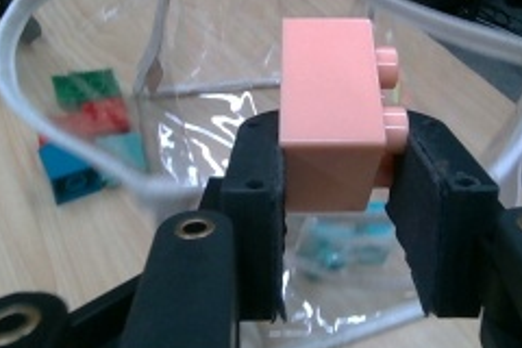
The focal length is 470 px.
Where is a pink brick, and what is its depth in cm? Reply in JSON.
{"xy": [333, 116], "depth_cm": 8.9}
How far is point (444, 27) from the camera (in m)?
0.218
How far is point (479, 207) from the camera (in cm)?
7.3
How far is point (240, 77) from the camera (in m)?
0.461
